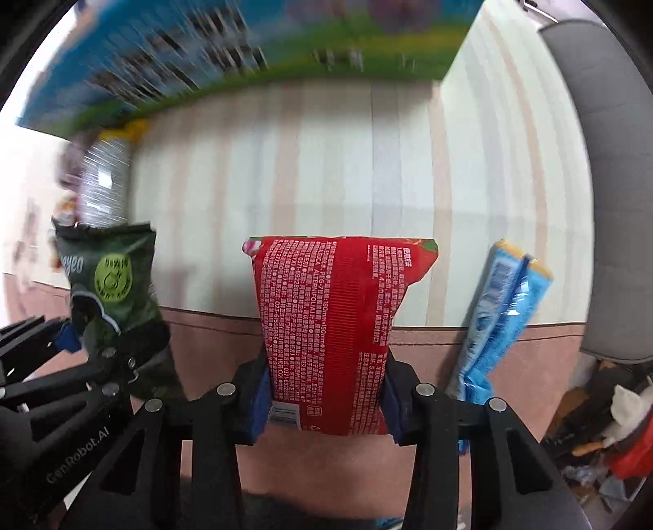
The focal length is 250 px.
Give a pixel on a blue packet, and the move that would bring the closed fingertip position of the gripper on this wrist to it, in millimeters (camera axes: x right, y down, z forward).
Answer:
(496, 318), offset (109, -10, 1)

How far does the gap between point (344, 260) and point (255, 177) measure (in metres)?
0.092

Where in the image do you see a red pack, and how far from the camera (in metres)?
[339,326], 0.087 metres

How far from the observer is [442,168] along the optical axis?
129mm

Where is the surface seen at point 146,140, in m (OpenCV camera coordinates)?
(-0.145, -0.113, 0.145)

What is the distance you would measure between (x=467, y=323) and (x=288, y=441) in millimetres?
160

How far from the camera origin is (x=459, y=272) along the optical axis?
0.136 meters

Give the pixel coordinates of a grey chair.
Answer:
(612, 163)

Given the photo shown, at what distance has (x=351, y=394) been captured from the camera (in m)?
0.091

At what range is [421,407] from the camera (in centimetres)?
6.9

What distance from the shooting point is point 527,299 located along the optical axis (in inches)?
4.80

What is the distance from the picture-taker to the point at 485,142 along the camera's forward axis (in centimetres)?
12.2

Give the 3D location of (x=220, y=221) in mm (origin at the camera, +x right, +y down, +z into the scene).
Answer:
(-65, -36, 148)

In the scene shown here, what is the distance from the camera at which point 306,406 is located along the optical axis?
95 millimetres

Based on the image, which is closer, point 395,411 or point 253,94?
point 395,411

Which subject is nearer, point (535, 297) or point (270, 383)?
point (270, 383)

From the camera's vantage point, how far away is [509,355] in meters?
0.137

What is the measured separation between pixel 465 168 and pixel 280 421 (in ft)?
0.568

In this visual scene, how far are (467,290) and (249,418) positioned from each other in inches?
5.42
